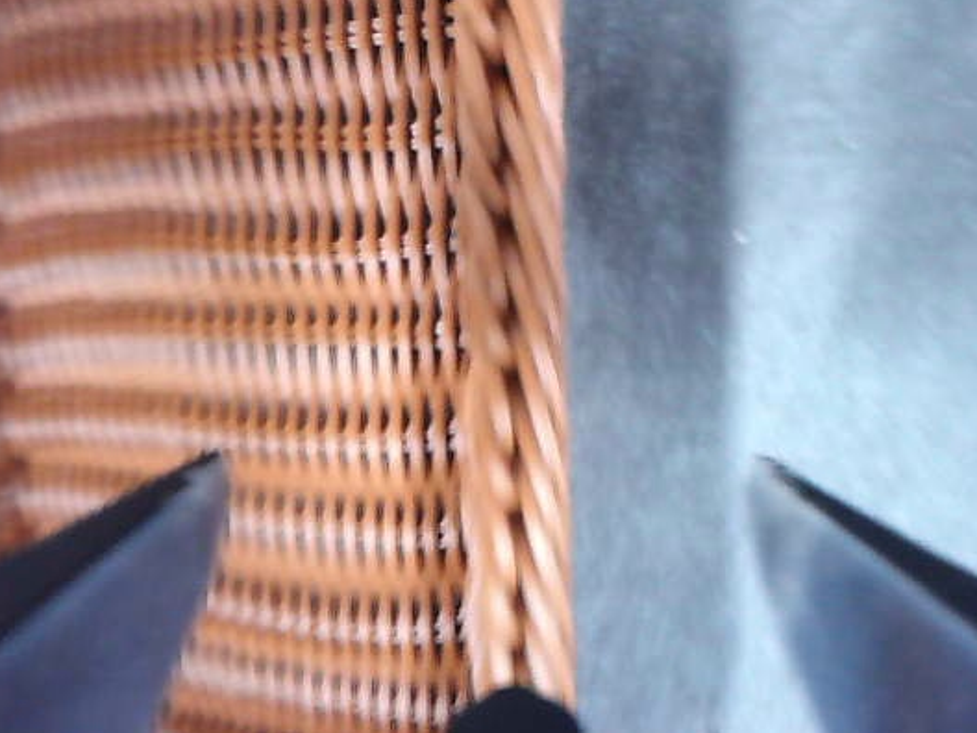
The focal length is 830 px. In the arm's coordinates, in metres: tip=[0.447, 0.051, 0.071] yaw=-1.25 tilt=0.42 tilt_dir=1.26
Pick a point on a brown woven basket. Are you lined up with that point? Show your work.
Brown woven basket: pixel (232, 119)
Going straight down, the gripper lands at: (584, 399)
Offset right in the picture ≈ -0.081 m
Offset up in the picture ≈ 0.062 m
Picture right, in the arm's axes = (cos(yaw), sin(yaw)) = (cos(-1.25), sin(-1.25)) = (0.315, -0.949)
Picture up, in the arm's axes = (-sin(yaw), cos(yaw)) = (0.949, 0.315)
Move = offset right × picture right + offset up × picture up = -0.081 × (0.315, -0.949) + 0.062 × (0.949, 0.315) = (0.033, 0.096) m
Goal = tip + move = (0.447, 0.051) + (0.033, 0.096) = (0.480, 0.147) m
Length of the move = √(0.033² + 0.096²) = 0.102 m
Lined up (within 0.02 m)? 0.102 ≥ 0.02, so no
